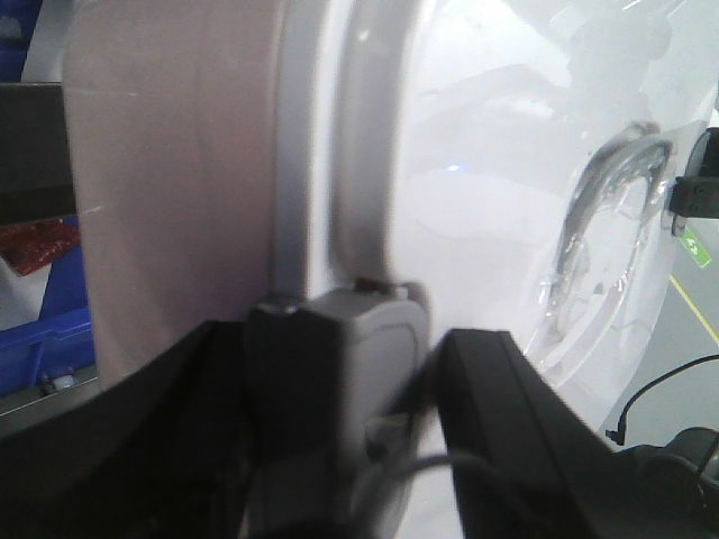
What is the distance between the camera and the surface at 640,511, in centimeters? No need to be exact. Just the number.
6
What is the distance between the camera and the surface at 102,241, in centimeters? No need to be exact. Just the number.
12
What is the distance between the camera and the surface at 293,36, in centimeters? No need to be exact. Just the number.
8
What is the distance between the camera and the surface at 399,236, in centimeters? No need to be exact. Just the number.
10
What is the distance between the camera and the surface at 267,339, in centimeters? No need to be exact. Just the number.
9
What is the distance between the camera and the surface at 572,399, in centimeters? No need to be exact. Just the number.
25
